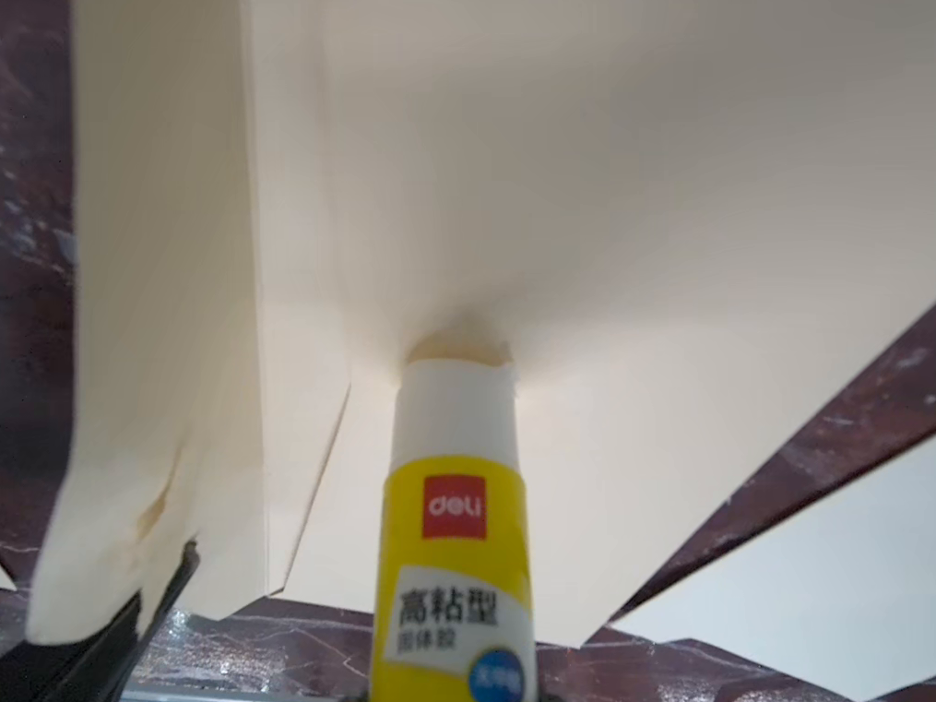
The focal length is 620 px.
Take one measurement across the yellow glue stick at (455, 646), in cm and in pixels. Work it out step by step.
True span: about 2.3 cm
Edges: (373, 646), (534, 646)
Span in pixels = 534 - 373 = 161 px
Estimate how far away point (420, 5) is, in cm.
7.7
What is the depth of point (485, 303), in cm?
11.1
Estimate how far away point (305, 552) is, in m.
0.187
